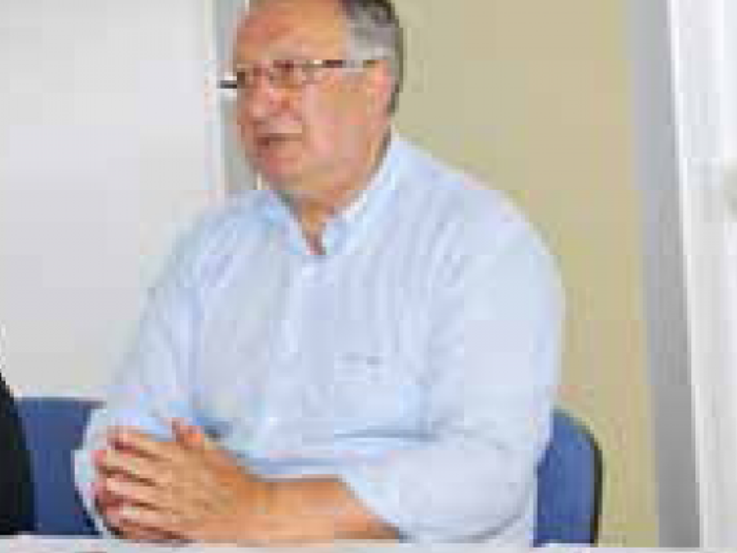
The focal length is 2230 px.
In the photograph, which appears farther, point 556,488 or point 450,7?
point 450,7

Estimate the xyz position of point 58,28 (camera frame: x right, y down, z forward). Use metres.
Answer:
(-0.58, -0.47, 4.23)

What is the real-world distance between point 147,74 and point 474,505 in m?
1.72

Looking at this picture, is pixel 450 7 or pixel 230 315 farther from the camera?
pixel 450 7

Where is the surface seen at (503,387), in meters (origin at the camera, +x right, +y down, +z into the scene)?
(0.16, 0.13, 2.68)

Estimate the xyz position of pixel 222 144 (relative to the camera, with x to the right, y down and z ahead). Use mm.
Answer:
(-263, -237, 4030)

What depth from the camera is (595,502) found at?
2.72 meters

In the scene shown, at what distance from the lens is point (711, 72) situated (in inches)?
131

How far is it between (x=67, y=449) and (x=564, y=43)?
1.03 m

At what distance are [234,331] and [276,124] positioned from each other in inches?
11.4

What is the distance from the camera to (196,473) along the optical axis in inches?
102

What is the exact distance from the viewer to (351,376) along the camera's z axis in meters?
2.80

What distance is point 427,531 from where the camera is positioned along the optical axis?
8.55 feet

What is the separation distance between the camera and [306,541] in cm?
255

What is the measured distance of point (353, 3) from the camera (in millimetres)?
2892

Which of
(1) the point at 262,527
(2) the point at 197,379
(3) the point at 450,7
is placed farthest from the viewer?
(3) the point at 450,7

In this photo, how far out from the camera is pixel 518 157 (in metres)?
3.64

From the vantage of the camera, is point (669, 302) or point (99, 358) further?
point (99, 358)

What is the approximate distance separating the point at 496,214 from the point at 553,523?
40 centimetres

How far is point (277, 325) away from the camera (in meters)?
2.87

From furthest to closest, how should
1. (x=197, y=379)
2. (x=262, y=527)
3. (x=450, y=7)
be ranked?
(x=450, y=7) → (x=197, y=379) → (x=262, y=527)

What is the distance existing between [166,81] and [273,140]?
50.3 inches

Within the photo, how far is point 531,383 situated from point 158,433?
0.57 metres
